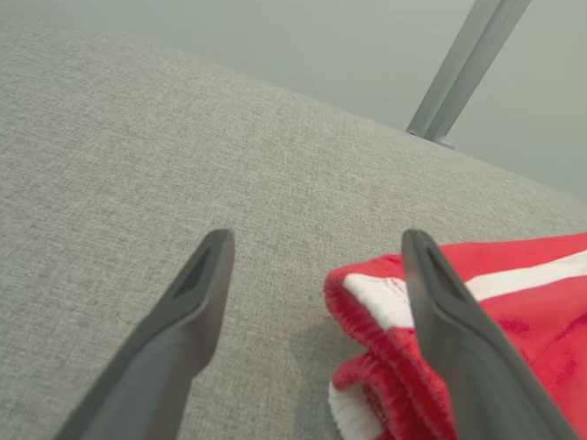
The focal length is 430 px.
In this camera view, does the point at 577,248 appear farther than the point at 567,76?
No

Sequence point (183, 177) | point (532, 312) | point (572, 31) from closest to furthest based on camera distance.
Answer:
point (532, 312), point (183, 177), point (572, 31)

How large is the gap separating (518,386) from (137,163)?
17.9 centimetres

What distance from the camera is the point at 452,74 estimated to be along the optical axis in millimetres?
614

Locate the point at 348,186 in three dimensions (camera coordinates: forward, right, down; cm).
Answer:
(23.9, 3.3, -2.0)

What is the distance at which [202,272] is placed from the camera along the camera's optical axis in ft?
0.300

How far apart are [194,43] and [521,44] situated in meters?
0.467

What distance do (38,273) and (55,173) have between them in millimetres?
53

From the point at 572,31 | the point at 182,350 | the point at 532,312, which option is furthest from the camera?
the point at 572,31

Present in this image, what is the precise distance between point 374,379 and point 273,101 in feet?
0.734

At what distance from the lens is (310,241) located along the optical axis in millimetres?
194

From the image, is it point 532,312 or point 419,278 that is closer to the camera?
point 419,278

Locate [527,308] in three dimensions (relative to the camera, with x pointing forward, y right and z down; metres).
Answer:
(0.167, 0.095, 0.035)

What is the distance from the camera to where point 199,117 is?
0.248 metres

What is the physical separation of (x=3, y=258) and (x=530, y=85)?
0.691 m

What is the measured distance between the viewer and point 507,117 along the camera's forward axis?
65.4cm

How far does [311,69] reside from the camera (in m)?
0.622

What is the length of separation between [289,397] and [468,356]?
0.081 metres

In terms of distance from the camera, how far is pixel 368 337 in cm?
12.6

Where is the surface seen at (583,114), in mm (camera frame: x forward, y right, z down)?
(634, 450, -165)

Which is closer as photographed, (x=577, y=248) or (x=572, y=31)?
(x=577, y=248)

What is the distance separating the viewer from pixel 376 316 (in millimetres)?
121

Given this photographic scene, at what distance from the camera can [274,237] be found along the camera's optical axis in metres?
0.190
